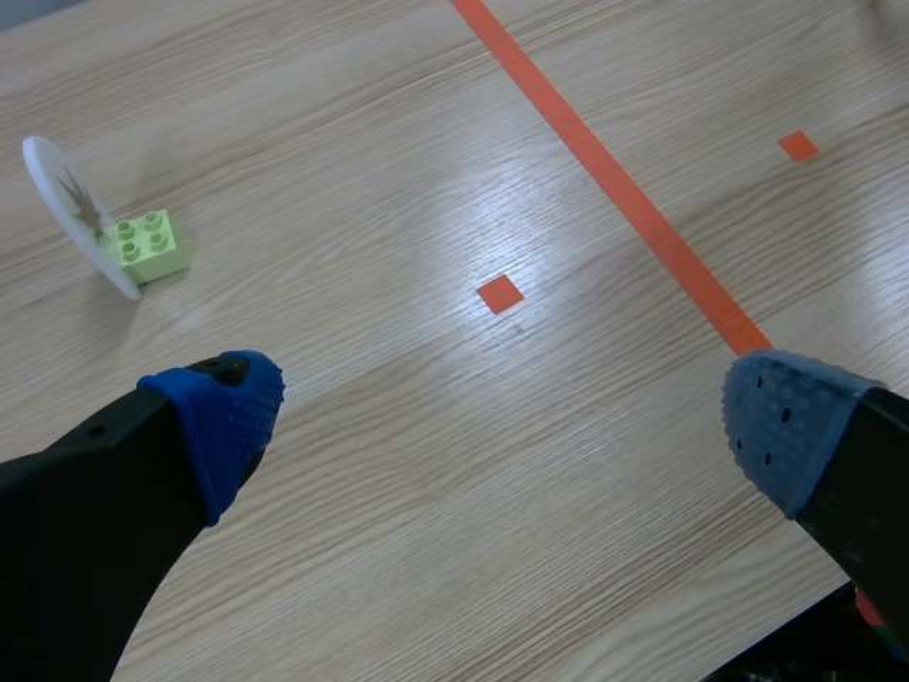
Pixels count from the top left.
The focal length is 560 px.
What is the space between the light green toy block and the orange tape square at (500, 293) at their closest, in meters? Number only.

0.174

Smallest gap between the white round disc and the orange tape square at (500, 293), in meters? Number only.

0.185

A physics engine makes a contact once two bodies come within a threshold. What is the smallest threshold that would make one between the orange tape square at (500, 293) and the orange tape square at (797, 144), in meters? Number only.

0.193

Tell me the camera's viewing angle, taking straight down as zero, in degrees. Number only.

22

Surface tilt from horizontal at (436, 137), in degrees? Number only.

0

